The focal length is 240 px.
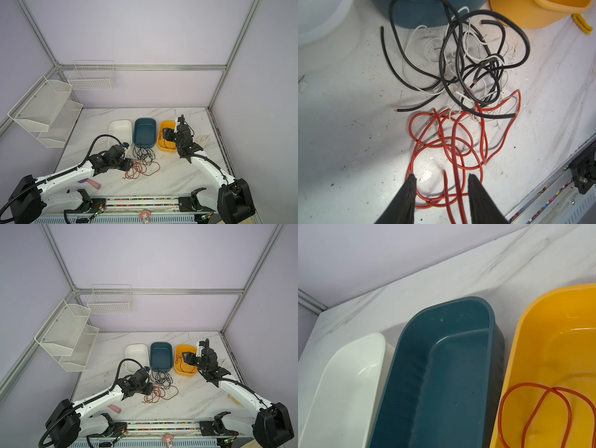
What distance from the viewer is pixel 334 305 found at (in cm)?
83.3

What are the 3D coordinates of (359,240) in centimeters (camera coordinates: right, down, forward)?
(-19.4, -20.3, 57.8)

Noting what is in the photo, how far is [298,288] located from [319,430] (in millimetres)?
504

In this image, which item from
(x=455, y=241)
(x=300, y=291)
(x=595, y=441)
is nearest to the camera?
(x=595, y=441)

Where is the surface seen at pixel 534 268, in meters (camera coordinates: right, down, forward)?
(0.142, -0.101, 0.369)

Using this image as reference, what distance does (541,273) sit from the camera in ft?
1.164

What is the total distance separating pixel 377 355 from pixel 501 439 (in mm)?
320

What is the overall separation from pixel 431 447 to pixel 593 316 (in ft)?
0.846

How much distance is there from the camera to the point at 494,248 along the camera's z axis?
449 mm

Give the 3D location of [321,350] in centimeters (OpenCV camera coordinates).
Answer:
(-32.9, 3.5, 68.7)

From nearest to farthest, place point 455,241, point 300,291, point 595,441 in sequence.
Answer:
point 595,441
point 455,241
point 300,291

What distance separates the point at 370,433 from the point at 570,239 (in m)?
0.390

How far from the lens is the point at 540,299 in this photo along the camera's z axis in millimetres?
255

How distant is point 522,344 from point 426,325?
0.587 feet

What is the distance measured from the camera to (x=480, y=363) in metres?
0.345

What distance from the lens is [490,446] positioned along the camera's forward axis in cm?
21.5

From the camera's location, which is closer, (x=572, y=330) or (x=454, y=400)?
(x=572, y=330)

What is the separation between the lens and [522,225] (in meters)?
0.461

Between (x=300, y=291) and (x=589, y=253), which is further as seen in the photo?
(x=300, y=291)

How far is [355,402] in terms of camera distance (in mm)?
484

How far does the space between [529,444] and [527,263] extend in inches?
10.28

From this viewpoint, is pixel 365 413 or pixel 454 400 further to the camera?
pixel 365 413

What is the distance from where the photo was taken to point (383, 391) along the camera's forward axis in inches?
13.65
